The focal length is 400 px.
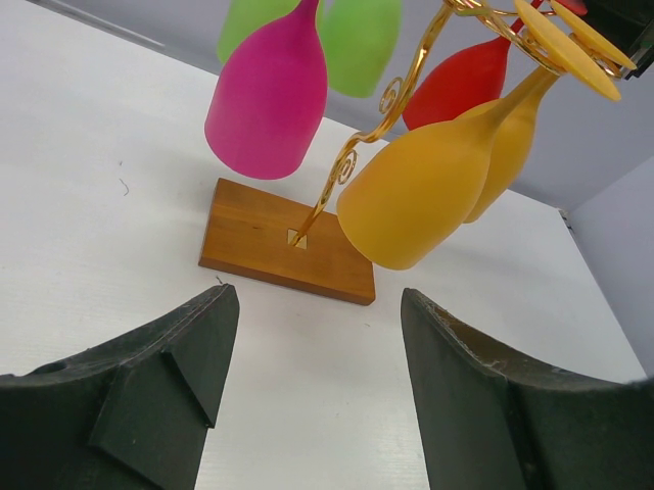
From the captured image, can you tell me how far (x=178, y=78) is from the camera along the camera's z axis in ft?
1.93

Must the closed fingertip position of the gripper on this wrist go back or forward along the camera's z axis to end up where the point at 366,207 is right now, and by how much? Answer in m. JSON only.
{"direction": "forward", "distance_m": 0.122}

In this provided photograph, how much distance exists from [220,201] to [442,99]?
267mm

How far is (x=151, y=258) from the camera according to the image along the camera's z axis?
1.339 feet

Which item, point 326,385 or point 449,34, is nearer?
point 326,385

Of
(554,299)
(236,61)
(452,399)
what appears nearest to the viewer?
(452,399)

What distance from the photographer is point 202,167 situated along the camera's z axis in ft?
1.67

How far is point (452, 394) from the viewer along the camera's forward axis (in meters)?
0.09

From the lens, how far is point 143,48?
1.926 feet

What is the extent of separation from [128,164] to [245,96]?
0.27m

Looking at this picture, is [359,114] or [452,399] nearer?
[452,399]

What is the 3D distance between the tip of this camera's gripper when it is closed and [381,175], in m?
0.14

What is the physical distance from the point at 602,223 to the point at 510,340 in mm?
542

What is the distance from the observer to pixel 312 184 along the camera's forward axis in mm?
589

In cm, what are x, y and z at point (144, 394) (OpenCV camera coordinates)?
(-3.7, 2.9, 7.8)

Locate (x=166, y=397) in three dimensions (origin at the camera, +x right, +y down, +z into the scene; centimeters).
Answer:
(-3.6, 3.3, 8.8)

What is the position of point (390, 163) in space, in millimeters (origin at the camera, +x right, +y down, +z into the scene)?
(39, -55, 260)

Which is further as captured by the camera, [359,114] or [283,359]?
[359,114]

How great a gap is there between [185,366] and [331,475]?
33.0cm

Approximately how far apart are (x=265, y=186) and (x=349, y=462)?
1.141ft

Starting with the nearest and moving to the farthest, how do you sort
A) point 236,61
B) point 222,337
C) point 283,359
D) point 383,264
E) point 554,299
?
1. point 222,337
2. point 236,61
3. point 383,264
4. point 283,359
5. point 554,299

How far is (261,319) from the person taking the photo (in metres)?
0.43

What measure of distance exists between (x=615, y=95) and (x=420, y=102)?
0.746 ft

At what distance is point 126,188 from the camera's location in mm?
441

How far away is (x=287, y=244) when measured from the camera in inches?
18.77

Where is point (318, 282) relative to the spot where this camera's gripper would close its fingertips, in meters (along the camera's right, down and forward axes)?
(-0.011, 0.023, 0.318)

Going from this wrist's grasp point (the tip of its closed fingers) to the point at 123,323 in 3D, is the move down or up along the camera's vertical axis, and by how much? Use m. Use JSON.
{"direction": "down", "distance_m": 0.051}
